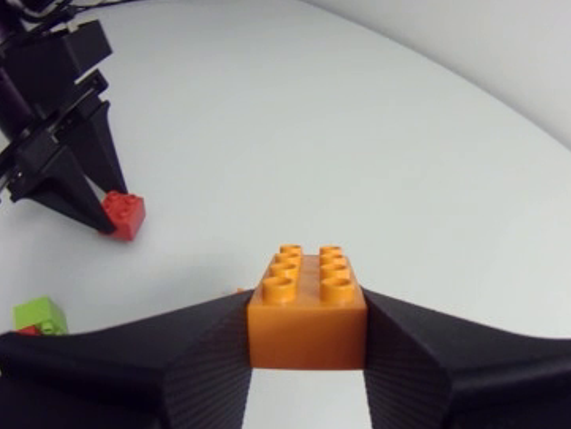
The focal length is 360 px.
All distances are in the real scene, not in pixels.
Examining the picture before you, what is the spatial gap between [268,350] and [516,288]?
27.8 centimetres

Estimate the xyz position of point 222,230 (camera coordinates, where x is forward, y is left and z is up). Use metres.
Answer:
(0.299, 0.053, -0.013)

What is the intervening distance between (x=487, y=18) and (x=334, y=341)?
594 mm

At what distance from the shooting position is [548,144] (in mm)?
437

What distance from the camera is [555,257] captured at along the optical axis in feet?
0.979

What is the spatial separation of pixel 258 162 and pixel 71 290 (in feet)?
0.698

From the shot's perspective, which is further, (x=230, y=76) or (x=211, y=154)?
(x=230, y=76)

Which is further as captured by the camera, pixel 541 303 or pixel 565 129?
pixel 565 129

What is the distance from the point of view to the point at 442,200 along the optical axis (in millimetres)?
340

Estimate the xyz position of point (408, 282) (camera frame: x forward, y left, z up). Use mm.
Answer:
(276, -99, -56)

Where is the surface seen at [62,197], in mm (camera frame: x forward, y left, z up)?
(211, 152, 11)

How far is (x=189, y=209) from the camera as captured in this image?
0.310 metres

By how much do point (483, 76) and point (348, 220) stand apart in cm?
42.6

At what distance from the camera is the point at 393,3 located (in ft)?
1.899

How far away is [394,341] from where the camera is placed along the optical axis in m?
0.069

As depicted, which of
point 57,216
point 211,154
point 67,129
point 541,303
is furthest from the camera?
point 211,154

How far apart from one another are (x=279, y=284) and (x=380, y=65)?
52.0 centimetres

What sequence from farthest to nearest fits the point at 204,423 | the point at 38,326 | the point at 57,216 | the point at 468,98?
the point at 468,98
the point at 57,216
the point at 38,326
the point at 204,423

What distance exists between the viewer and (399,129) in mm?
414

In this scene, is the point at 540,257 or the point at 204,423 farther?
the point at 540,257

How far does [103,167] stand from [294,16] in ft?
1.861

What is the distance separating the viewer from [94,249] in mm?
275

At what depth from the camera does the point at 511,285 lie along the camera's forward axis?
0.904ft
